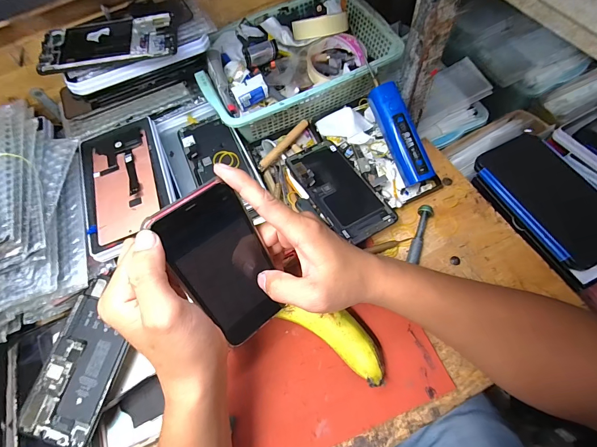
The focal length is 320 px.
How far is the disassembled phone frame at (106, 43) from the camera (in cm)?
36.7
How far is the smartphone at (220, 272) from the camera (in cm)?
27.6
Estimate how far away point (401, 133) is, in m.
0.387
